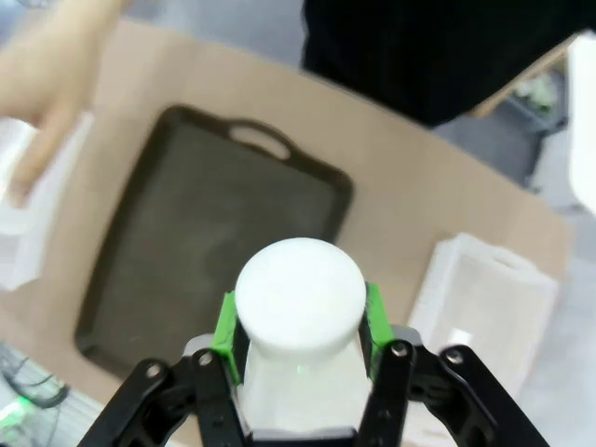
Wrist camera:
* **estimated 3D distance, the spot at pixel column 553, row 189 to the spot at pixel column 212, row 137:** 1464 mm.
* **tray (x, y):** column 186, row 241
